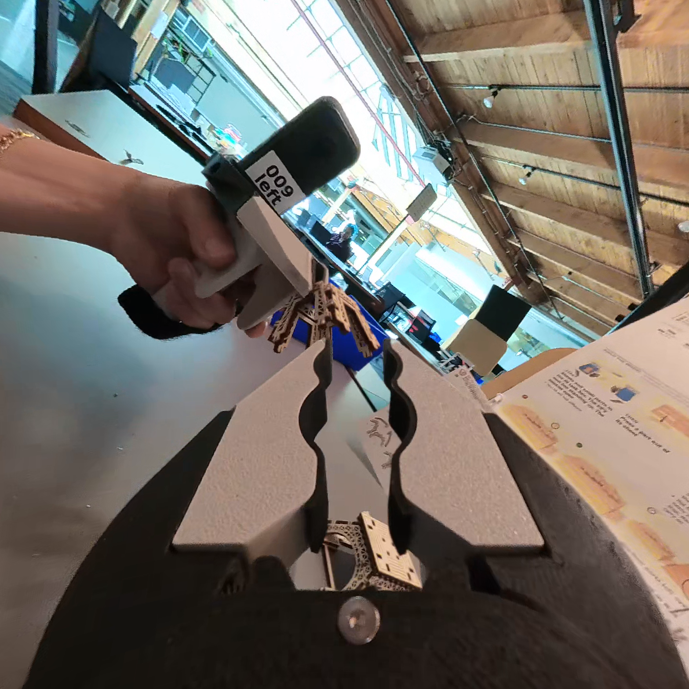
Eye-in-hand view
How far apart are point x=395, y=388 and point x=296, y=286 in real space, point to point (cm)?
About 7.5 centimeters apart.
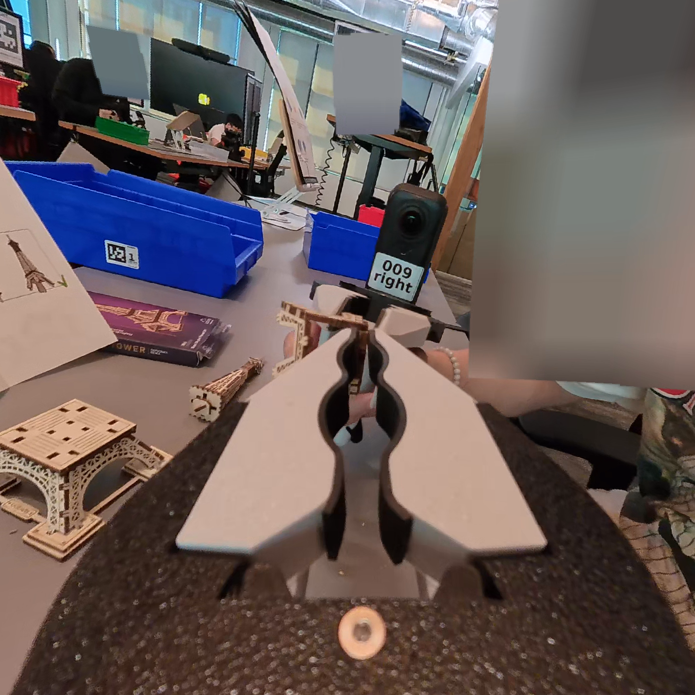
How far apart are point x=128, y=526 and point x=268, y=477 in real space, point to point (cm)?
About 2.5 centimeters apart.
